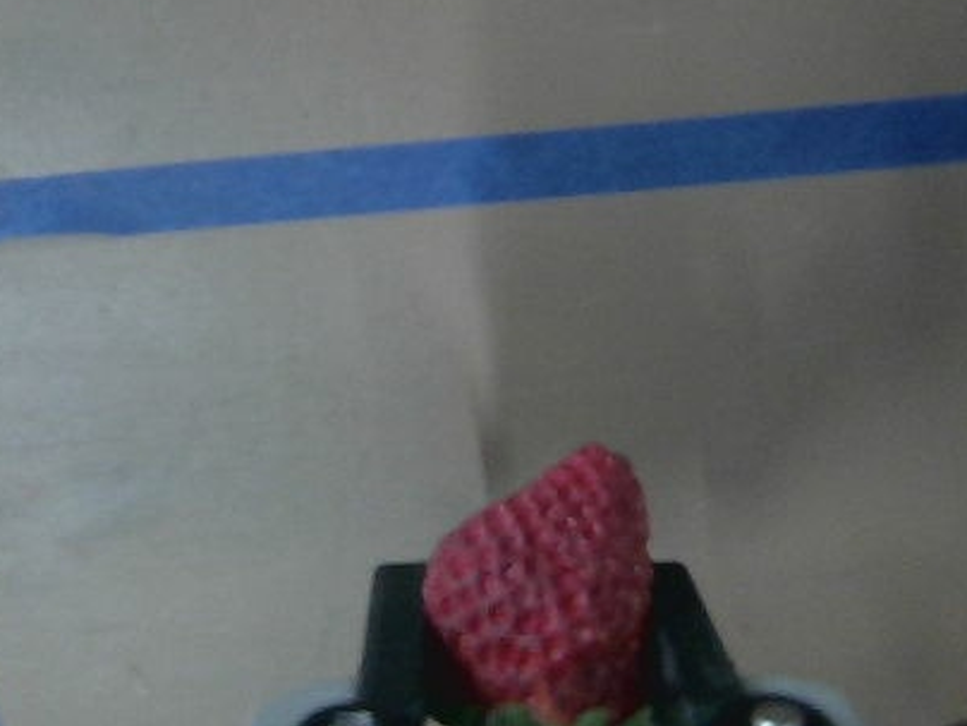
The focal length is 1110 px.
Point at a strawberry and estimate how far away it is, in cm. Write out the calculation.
Pixel: (534, 590)
Edge pixels: (440, 637), (650, 599)
Size in pixels = sqrt((650 - 440)^2 + (637 - 599)^2) = 213 px
Real size: about 2.5 cm
Distance from the camera = focal length * real size / size in pixels = 1110 * 2.5 / 213 = 13.0 cm
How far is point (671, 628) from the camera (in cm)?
13.7
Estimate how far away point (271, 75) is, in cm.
15.4
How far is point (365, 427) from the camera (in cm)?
17.1
